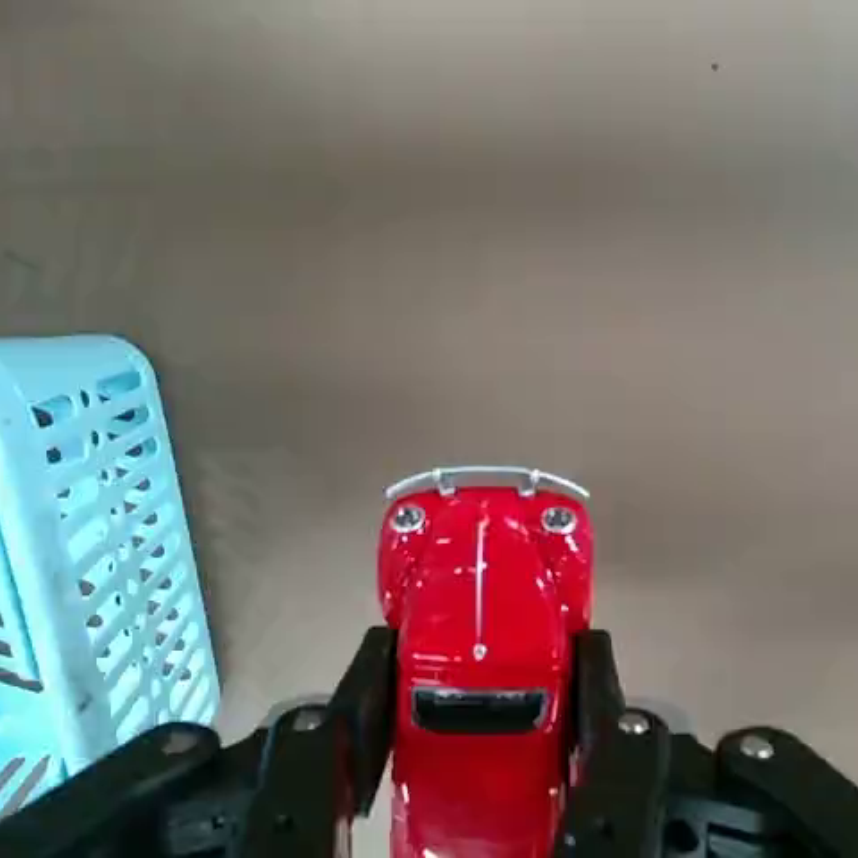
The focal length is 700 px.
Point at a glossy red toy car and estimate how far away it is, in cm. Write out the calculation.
Location: (483, 558)
Endpoints: (399, 663), (571, 663)
Size in the image = 571 - 399 = 172 px
Real size ≈ 3.2 cm
Distance from the camera = focal length * real size / size in the image = 700 * 3.2 / 172 = 13.0 cm
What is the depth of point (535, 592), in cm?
13.5
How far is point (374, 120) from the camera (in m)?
0.37
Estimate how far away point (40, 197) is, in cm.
37.3
